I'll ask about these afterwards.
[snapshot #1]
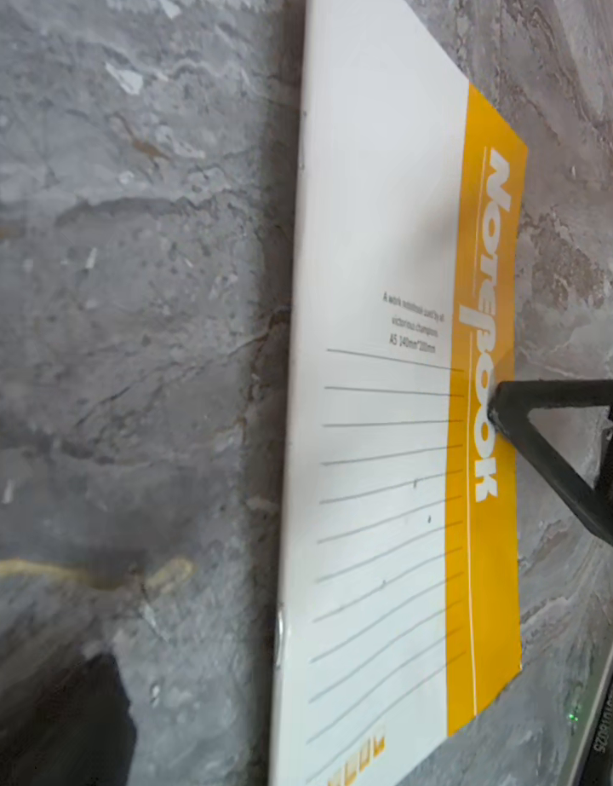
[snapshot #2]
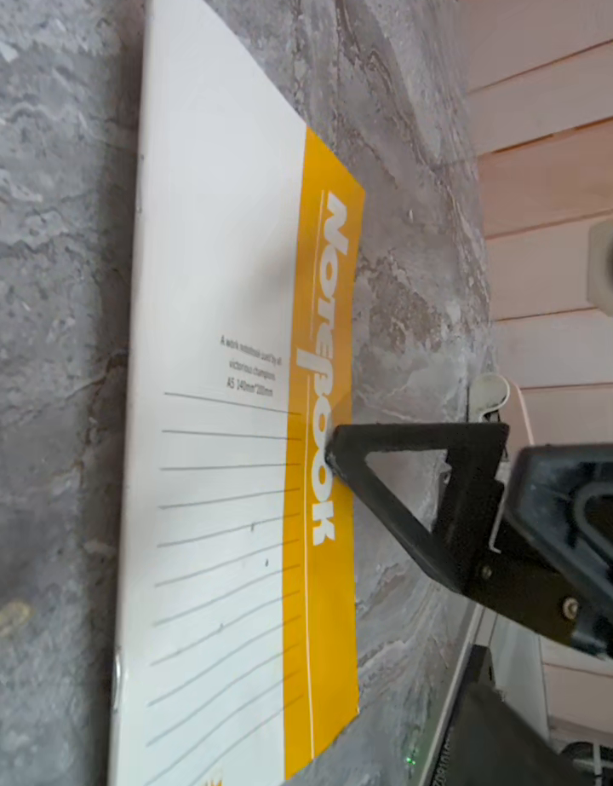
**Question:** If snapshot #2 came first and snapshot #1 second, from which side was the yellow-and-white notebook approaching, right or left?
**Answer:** left

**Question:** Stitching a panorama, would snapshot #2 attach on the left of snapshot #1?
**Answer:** no

